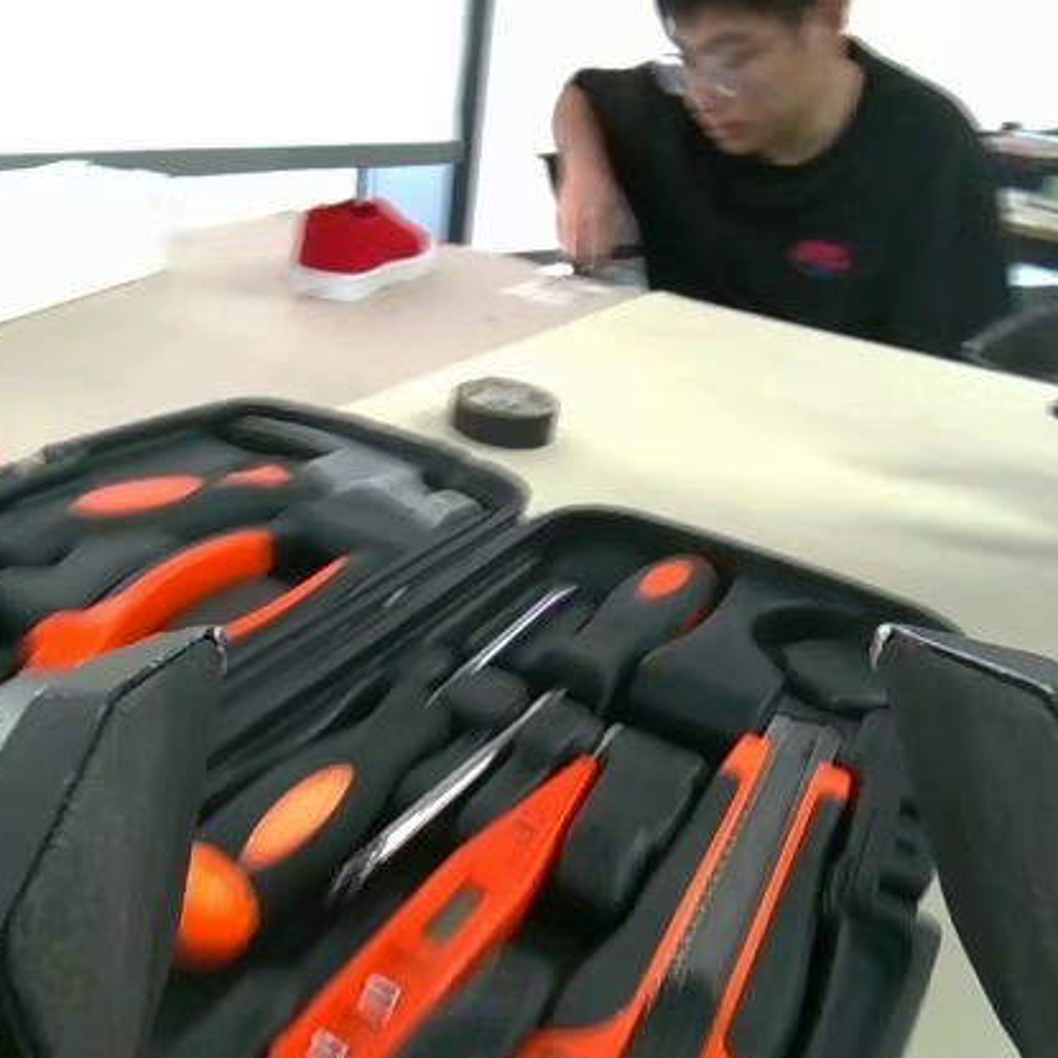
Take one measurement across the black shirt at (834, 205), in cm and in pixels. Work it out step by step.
Real size: about 32.1 cm
Edge pixels: (641, 226), (994, 189)
Apparent size = sqrt((994 - 641)^2 + (226 - 189)^2) = 355 px
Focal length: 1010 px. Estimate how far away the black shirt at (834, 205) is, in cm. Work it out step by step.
Distance from the camera = focal length * real size / apparent size = 1010 * 32.1 / 355 = 91.3 cm
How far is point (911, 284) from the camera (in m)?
0.891
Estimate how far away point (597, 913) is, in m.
0.204
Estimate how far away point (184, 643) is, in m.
0.095
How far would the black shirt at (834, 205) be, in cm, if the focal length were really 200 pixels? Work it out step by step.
Distance from the camera = focal length * real size / apparent size = 200 * 32.1 / 355 = 18.1 cm
